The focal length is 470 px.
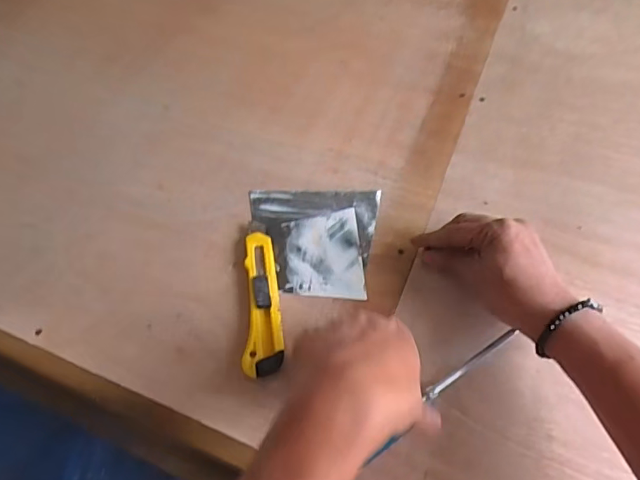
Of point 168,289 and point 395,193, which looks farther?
point 395,193

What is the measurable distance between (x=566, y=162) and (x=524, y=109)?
3.65 inches

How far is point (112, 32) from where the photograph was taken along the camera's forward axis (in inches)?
25.35

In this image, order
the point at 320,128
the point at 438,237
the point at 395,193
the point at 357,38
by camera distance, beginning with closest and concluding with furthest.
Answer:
the point at 438,237
the point at 395,193
the point at 320,128
the point at 357,38

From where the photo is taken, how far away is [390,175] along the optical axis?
538 mm

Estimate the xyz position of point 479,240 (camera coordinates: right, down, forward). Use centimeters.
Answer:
(13.9, 0.1, 41.2)

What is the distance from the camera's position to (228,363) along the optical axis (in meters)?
0.43

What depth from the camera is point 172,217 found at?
0.52 meters

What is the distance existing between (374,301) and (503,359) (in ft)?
0.41

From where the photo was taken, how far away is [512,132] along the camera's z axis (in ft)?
1.85

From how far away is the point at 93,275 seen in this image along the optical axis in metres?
0.49

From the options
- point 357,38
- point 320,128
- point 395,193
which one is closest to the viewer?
point 395,193

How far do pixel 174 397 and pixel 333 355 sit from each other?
0.19 meters

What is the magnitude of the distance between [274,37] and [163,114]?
19.8cm

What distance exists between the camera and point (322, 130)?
1.896 ft

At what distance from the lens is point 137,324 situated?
1.492 ft

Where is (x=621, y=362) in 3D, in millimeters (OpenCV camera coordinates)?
(199, 81, 311)

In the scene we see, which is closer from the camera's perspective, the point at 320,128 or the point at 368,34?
the point at 320,128

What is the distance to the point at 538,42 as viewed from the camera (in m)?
0.65

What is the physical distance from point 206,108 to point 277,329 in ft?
1.06

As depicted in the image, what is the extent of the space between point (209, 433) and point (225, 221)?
0.720 feet

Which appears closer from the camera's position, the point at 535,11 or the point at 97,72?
the point at 97,72

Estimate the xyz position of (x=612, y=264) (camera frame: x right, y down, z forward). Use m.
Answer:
(0.291, 0.024, 0.469)
